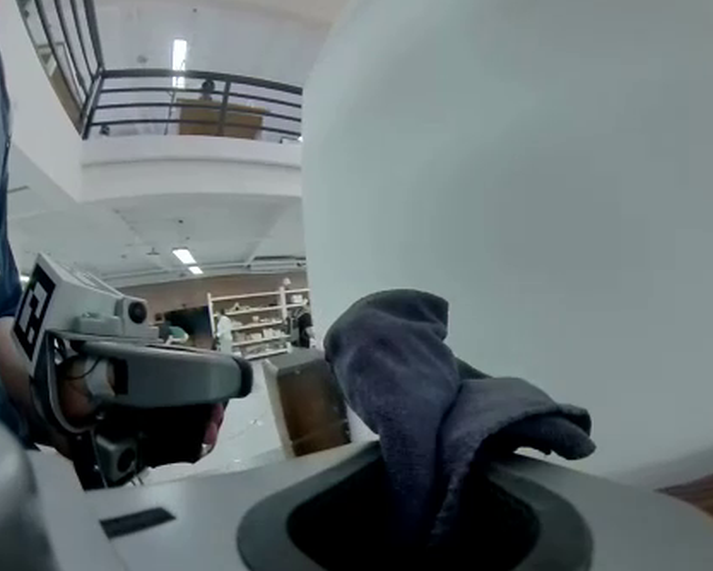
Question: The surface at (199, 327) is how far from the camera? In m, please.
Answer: 5.197 m.

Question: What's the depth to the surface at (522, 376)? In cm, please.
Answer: 20.9 cm.

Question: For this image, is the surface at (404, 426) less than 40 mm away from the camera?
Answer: No.

